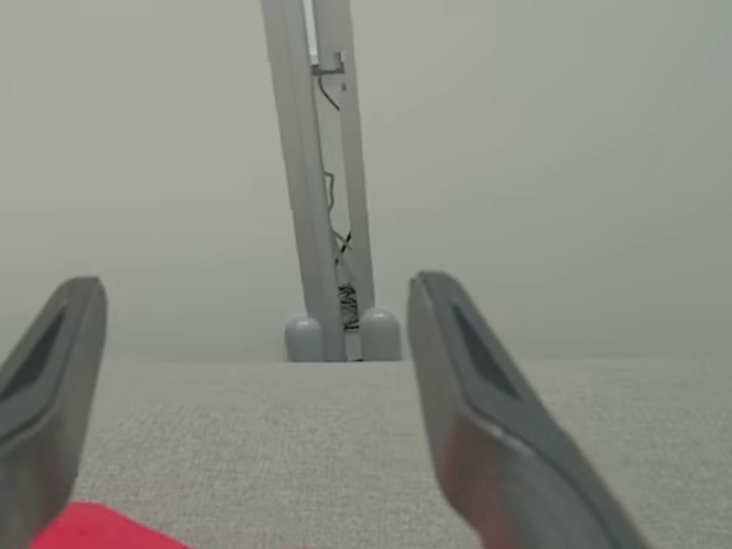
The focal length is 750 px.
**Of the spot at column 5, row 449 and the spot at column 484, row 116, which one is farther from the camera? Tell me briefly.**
That would be the spot at column 484, row 116.

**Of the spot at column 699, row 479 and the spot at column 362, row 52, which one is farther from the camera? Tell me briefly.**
That would be the spot at column 362, row 52.

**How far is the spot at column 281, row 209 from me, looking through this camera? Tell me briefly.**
It's 69.4 cm away.

